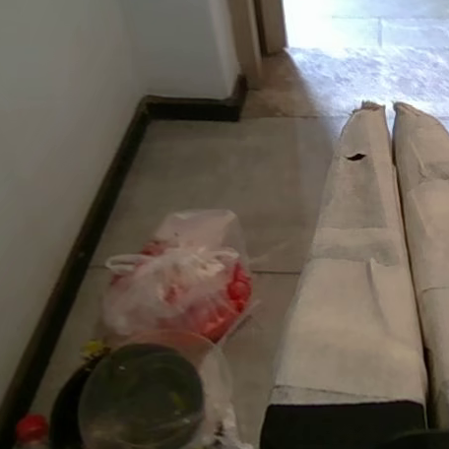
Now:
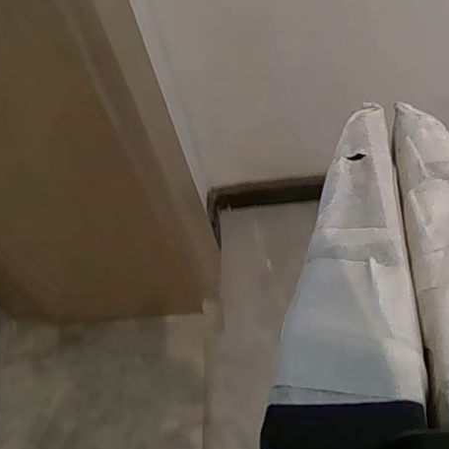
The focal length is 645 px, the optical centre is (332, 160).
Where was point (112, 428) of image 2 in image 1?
out of view
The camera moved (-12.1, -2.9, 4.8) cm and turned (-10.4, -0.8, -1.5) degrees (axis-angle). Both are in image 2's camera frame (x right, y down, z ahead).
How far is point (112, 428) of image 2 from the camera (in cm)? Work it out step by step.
In image 1: out of view, so can't triangulate
Depth by eye ≈ 70.9 cm
